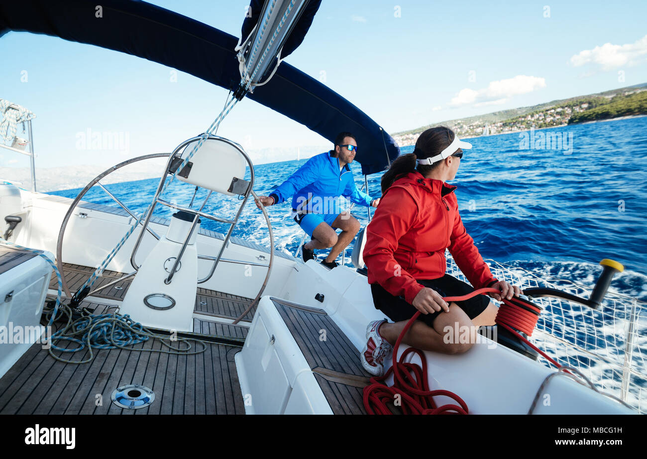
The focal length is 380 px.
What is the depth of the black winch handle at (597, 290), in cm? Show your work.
Endpoints: (531, 297), (620, 263)
Actual size ≈ 26.7 cm
Size in pixels = √((620 - 531)² + (297 - 263)²) = 95 px
Distance from the camera = focal length · actual size / size in pixels = 380 · 26.7 / 95 = 106.8 cm
